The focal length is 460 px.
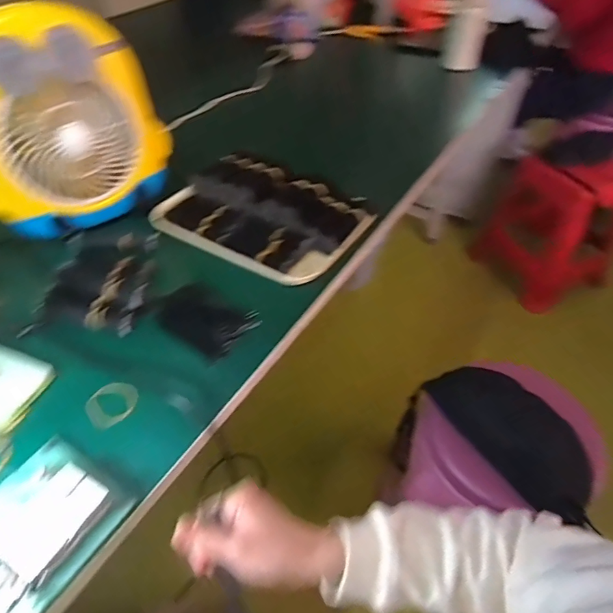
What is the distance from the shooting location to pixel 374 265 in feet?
5.252

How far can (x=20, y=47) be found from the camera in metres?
0.555

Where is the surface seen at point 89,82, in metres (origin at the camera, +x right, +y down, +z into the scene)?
(-0.292, -0.302, 0.617)

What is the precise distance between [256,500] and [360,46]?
1343mm

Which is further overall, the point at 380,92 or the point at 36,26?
the point at 380,92

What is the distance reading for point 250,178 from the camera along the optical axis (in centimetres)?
72.9

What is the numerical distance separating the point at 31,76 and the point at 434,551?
2.279ft

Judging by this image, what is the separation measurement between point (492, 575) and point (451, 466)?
364 mm

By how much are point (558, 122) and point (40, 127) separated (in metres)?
1.796

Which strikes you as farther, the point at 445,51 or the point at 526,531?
the point at 445,51

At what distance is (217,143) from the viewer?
1.656 meters

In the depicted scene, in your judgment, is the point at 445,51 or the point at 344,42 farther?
the point at 344,42

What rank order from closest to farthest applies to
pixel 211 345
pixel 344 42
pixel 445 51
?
pixel 211 345 → pixel 445 51 → pixel 344 42

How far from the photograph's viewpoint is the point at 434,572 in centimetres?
37.1

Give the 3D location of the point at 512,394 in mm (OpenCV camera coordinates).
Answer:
(338, 144, 751)

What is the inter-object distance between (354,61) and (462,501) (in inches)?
48.52

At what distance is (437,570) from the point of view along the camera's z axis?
1.216 feet

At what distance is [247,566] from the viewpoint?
354 mm

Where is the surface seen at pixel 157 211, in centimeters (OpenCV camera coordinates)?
(-23.3, -14.8, 71.8)

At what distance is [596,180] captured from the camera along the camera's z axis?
137.1cm

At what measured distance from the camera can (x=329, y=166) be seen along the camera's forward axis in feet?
5.338

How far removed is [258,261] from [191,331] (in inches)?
5.34

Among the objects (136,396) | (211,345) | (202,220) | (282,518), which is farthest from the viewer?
(202,220)
